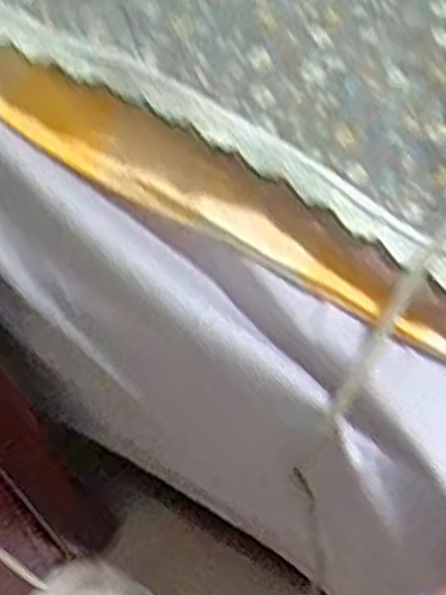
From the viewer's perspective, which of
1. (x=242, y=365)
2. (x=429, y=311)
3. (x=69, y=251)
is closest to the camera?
(x=429, y=311)

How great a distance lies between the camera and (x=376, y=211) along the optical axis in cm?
44.3

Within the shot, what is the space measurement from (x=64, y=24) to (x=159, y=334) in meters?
0.19

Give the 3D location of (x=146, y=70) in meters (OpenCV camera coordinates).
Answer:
(-0.042, -0.128, 0.483)

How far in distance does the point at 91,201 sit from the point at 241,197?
0.11 m

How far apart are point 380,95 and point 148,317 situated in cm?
19.9

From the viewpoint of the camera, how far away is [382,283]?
17.47 inches

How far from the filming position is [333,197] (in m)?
0.45

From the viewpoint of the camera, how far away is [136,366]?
566mm

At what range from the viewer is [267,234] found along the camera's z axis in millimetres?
473

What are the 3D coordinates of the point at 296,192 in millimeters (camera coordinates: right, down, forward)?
(43, -59, 454)

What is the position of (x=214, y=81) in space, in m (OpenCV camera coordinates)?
(-0.003, -0.121, 0.475)

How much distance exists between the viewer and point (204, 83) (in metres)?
0.48

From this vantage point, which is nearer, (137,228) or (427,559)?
(427,559)

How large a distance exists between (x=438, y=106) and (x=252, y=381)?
0.653 ft

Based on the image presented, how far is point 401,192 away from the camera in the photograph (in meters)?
0.45

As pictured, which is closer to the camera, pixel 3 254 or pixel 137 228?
pixel 137 228

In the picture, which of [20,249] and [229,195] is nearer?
[229,195]

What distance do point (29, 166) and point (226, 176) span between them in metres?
0.14

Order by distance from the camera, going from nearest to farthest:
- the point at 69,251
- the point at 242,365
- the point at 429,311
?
the point at 429,311 → the point at 242,365 → the point at 69,251

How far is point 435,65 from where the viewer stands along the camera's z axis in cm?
49.0

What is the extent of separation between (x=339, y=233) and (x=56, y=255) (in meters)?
0.20

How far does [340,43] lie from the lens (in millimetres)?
492
